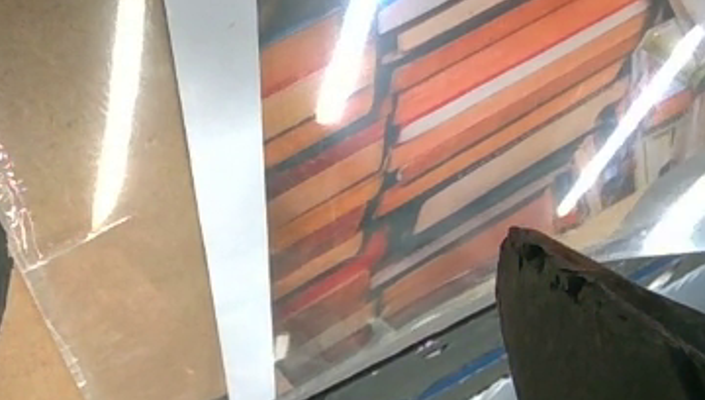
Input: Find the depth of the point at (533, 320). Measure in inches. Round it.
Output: About 5 inches.
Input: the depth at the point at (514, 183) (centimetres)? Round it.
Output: About 28 centimetres.
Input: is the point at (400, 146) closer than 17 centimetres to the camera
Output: No.
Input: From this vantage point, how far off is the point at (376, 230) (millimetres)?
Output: About 246 millimetres.
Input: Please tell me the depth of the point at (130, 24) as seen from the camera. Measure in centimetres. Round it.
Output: About 13 centimetres.
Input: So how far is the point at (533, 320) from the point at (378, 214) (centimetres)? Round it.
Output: About 11 centimetres.
